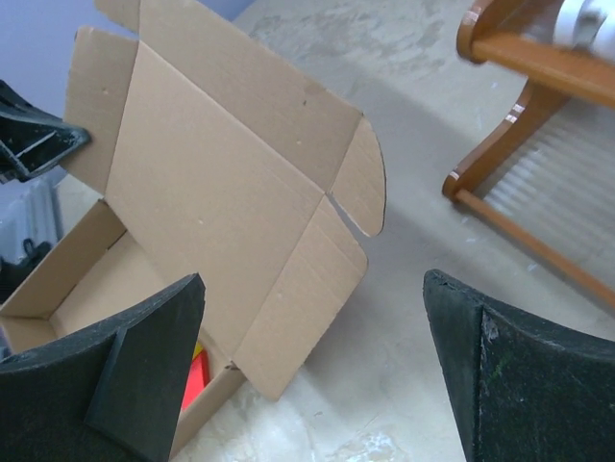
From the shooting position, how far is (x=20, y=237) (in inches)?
28.28

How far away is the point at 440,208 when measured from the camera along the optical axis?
1.227 feet

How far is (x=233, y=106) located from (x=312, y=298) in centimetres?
16.0

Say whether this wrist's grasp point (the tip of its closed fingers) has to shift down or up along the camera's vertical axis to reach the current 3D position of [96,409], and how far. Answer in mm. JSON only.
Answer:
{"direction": "down", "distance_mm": 20}

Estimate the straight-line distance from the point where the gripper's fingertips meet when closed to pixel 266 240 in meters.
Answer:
0.153

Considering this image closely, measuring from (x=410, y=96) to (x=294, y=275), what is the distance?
0.947ft

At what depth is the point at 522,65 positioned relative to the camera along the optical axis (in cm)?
21.7

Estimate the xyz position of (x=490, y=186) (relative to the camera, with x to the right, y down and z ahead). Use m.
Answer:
(0.169, -0.048, 0.359)

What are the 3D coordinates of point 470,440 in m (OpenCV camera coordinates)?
(0.044, 0.058, 0.106)

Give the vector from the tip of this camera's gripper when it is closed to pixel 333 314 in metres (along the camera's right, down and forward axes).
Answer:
(0.015, 0.040, 0.120)

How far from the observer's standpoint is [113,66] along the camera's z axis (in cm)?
36.5

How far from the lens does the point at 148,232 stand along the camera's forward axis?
1.281 ft

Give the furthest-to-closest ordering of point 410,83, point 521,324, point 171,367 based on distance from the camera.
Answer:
point 410,83 > point 171,367 > point 521,324

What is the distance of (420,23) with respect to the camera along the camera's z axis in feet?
1.632

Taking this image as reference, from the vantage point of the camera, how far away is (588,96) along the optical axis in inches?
7.67

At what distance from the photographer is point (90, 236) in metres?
0.464

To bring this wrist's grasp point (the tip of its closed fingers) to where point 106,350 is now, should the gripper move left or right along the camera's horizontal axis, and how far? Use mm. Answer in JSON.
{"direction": "left", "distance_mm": 44}

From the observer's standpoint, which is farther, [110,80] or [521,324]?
[110,80]

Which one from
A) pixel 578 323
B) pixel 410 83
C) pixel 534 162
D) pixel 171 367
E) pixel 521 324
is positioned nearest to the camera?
pixel 521 324

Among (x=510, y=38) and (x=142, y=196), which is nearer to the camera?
(x=510, y=38)

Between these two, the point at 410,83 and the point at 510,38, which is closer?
the point at 510,38

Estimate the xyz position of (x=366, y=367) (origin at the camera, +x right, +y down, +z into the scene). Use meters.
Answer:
(0.048, 0.118, 0.341)

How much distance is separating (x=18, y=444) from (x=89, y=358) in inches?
0.68

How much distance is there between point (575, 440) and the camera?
6.6 centimetres

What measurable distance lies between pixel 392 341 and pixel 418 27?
0.408m

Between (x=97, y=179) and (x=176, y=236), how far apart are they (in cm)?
14.0

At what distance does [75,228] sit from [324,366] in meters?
0.333
